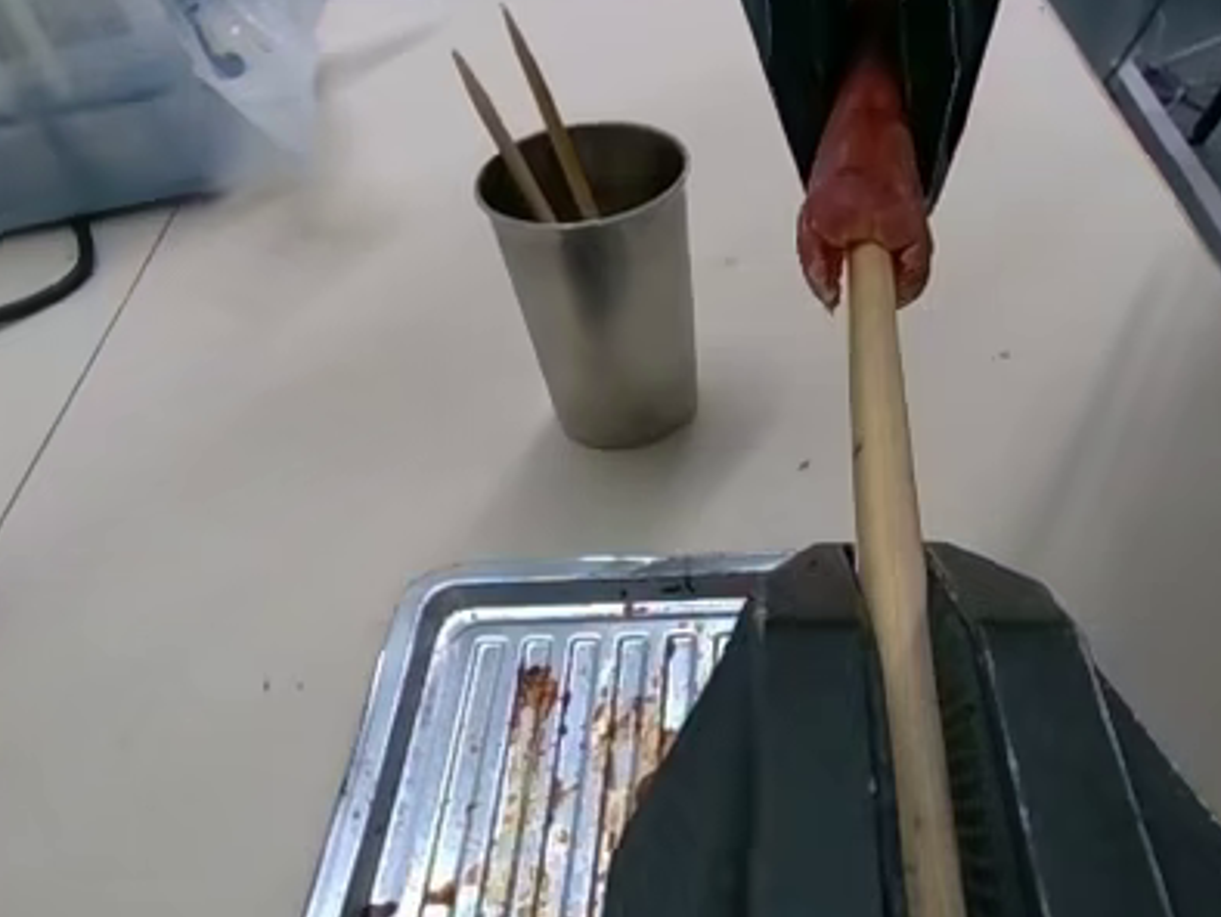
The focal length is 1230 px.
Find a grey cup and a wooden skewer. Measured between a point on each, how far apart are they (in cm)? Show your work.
Grey cup: pixel (596, 286), depth: about 33.9 cm
Wooden skewer: pixel (890, 565), depth: about 8.8 cm
Difference across the image: about 8.7 cm
Depth difference = 33.9 - 8.8 = 25.1 cm
Straight-line distance = sqrt(difference across the image^2 + depth difference^2) = sqrt(8.7^2 + 25.1^2) = 26.6 cm
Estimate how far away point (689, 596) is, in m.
0.323
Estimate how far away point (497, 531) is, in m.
0.363
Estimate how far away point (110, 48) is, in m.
0.478
